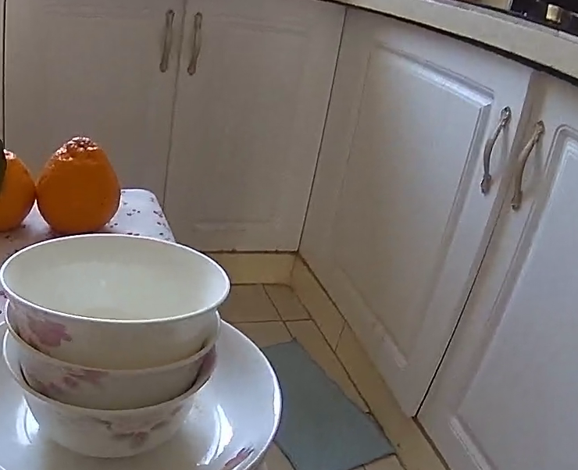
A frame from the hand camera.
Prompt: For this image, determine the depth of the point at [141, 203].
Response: 2.1 feet.

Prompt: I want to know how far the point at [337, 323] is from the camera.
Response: 4.6 feet.

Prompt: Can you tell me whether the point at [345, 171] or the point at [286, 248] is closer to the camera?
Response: The point at [345, 171].

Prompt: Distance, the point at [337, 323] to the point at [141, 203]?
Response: 2.8 feet.

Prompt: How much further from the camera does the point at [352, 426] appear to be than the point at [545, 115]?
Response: 1.2 feet.

